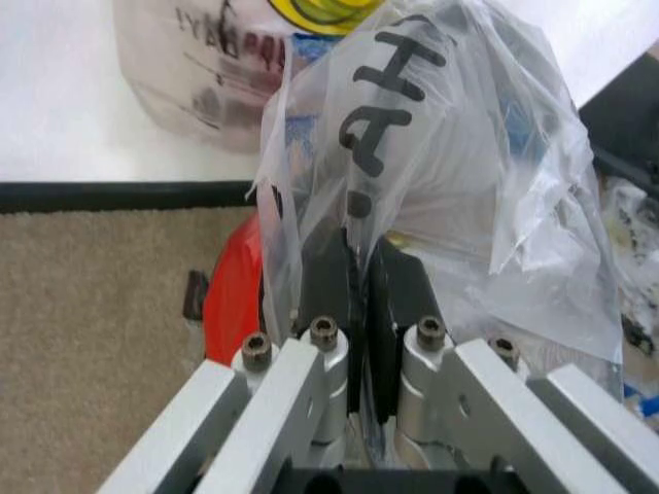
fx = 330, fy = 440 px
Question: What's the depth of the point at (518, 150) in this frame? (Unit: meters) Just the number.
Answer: 0.161

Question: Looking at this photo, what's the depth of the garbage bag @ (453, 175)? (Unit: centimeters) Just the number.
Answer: 14.5

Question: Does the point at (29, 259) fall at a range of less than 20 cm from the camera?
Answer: No

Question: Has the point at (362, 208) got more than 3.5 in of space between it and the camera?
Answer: Yes

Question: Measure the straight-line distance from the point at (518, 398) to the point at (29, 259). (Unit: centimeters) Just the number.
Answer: 57.3

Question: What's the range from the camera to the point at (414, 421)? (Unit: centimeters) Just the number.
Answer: 8.9

